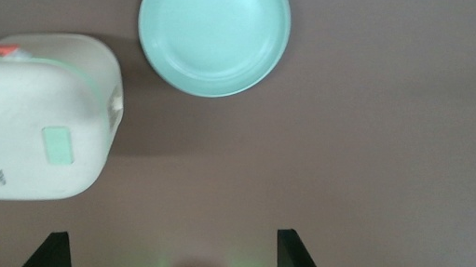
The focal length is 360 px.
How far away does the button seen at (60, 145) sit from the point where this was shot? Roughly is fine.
37 centimetres.

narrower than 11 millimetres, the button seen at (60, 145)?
No.

